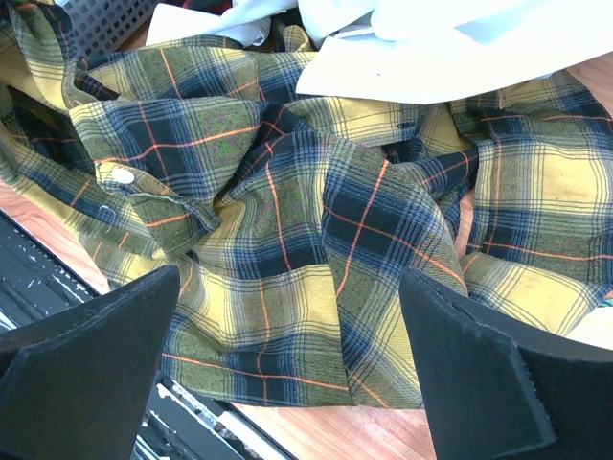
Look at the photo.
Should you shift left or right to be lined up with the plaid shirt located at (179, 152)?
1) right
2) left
2
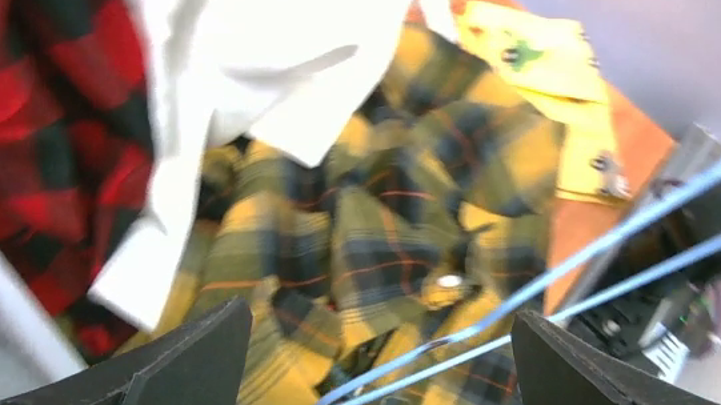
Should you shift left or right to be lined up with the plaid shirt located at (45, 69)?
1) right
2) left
2
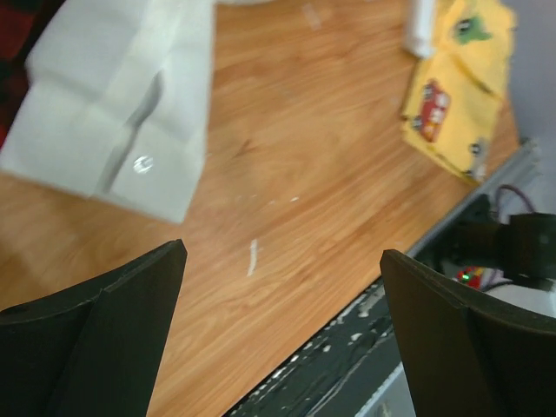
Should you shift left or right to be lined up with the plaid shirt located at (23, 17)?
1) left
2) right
1
